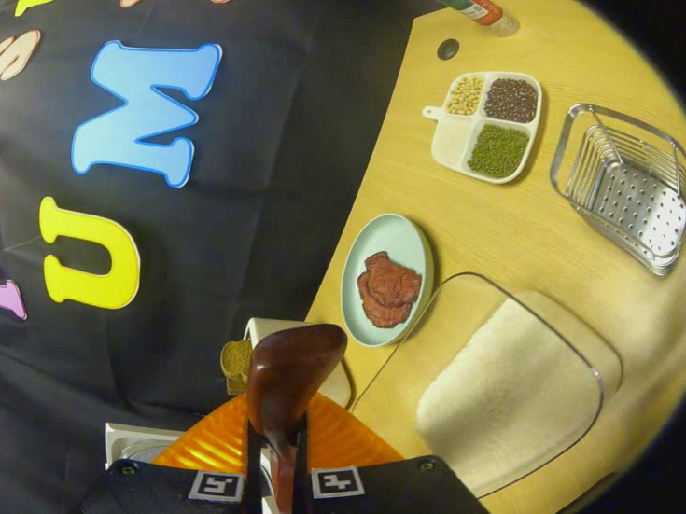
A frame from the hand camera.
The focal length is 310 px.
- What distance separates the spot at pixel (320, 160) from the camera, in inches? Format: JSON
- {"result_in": 23.1}
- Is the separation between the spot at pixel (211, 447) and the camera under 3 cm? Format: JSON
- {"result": false}
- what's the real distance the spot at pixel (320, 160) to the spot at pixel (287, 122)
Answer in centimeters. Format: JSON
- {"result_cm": 11.3}
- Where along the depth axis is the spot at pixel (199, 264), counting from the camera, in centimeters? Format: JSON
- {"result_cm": 64.2}
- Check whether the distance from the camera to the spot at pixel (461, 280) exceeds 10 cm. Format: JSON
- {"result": true}
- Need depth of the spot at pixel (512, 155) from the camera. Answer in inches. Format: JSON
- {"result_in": 10.2}
